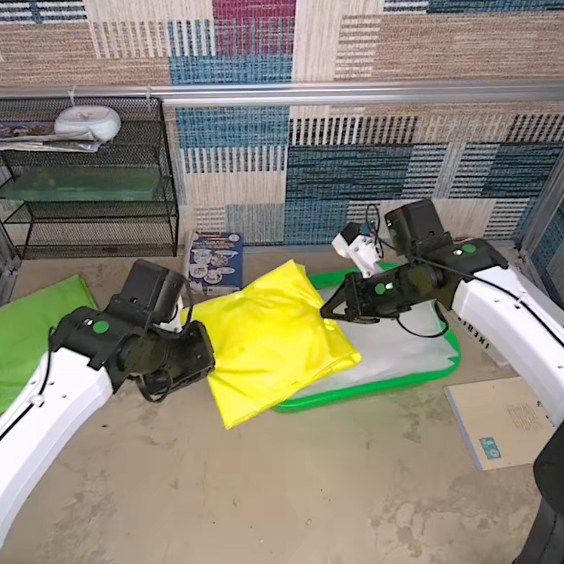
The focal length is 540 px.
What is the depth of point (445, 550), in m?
0.82
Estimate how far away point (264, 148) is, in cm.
107.3
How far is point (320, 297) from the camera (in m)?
0.84
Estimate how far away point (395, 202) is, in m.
1.19
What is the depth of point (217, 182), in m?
1.13
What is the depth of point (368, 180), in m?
1.15
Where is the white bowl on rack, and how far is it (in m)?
(101, 123), 0.901 m
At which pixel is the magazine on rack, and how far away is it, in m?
(9, 136), 0.939 m
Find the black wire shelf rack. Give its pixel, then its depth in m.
(76, 177), 1.080 m
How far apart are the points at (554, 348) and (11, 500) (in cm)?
50.6
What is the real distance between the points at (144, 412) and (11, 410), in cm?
50.8
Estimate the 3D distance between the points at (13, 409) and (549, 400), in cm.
49.4
